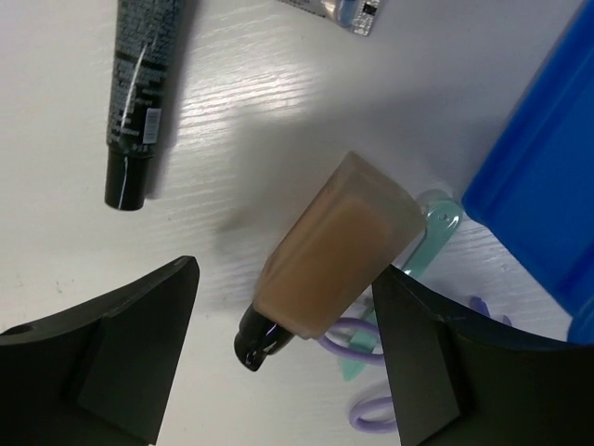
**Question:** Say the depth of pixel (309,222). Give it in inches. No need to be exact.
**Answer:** 5in.

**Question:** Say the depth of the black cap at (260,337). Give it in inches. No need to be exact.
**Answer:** 6in.

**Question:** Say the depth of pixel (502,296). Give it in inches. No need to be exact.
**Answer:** 6in.

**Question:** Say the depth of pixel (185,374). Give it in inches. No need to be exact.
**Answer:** 8in.

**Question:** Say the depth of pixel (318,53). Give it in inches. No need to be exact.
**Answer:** 5in.

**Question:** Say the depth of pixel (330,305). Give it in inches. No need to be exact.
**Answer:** 5in.

